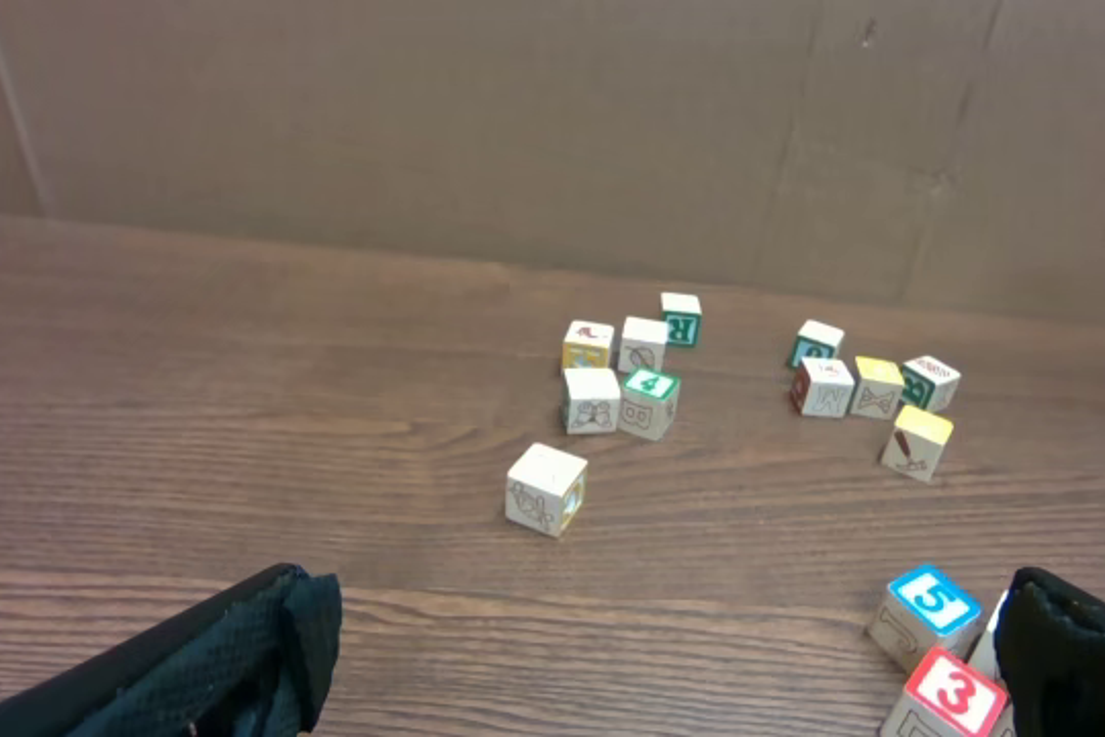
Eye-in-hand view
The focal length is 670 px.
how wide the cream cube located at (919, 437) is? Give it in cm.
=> About 3 cm, judging by the image.
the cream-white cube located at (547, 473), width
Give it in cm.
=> Close to 4 cm.
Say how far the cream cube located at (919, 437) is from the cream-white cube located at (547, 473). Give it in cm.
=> Roughly 23 cm.
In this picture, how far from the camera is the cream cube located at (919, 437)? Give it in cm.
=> About 40 cm.
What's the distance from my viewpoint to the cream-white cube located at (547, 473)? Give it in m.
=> About 0.32 m from the camera.
